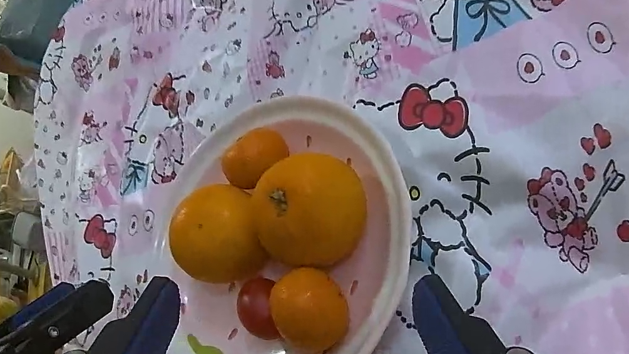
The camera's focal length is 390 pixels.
the large orange located at 309,308 - width: 0.038 m
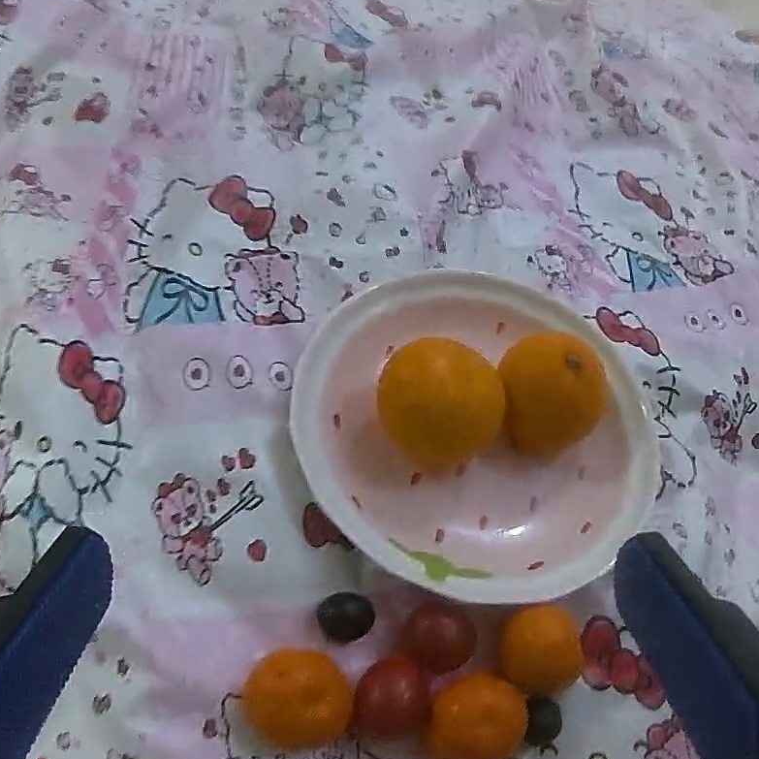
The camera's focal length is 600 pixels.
the big mandarin located at 441,395 - width: 0.063 m
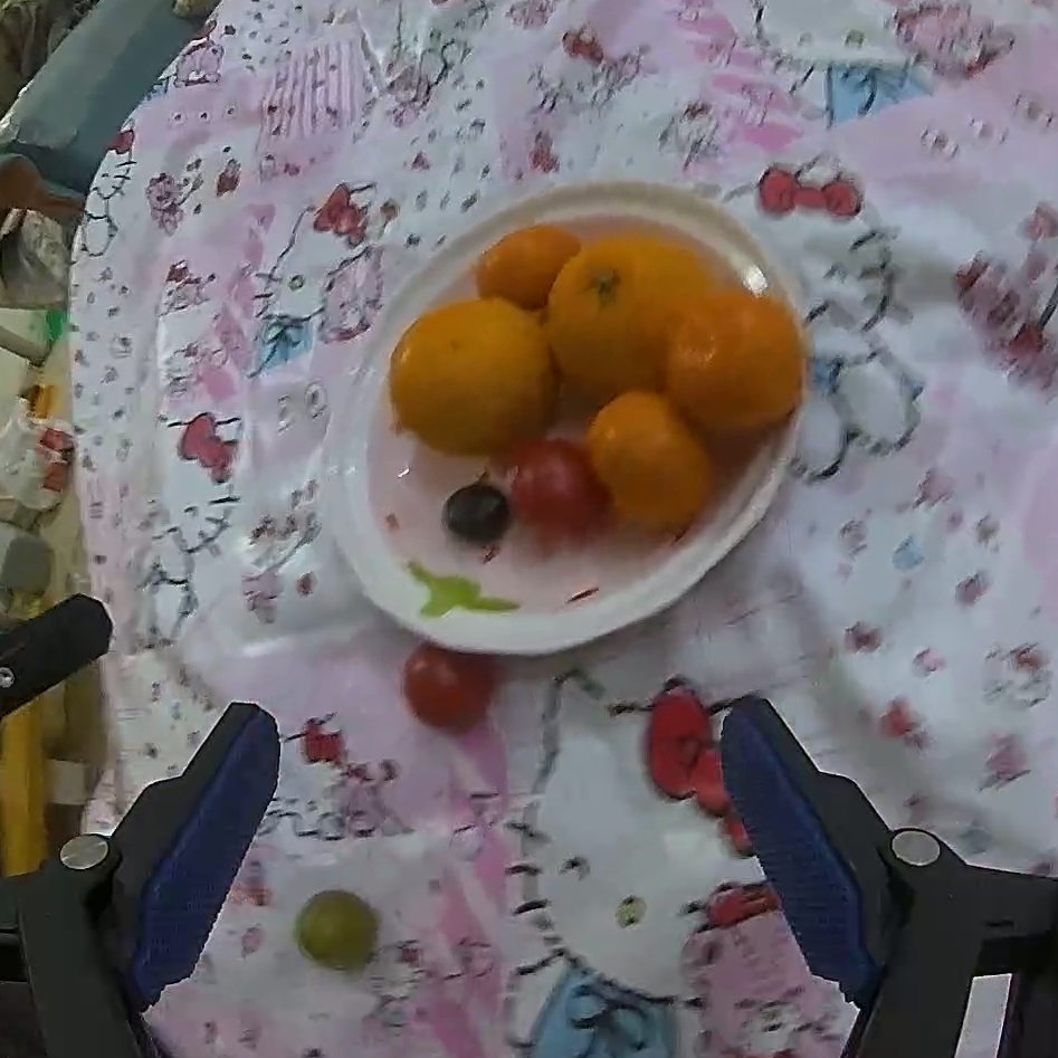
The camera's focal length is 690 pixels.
the red tomato located at 449,686 - width: 0.033 m
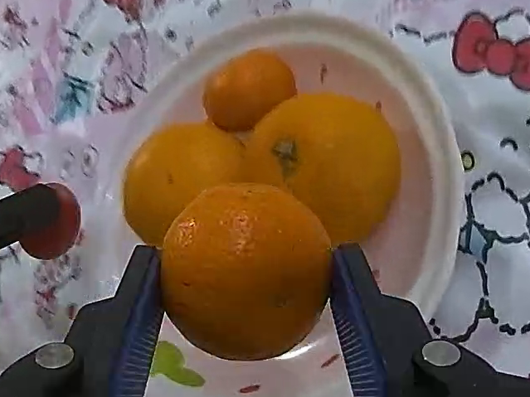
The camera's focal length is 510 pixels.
the fruit located at 247,260 - width: 0.037 m
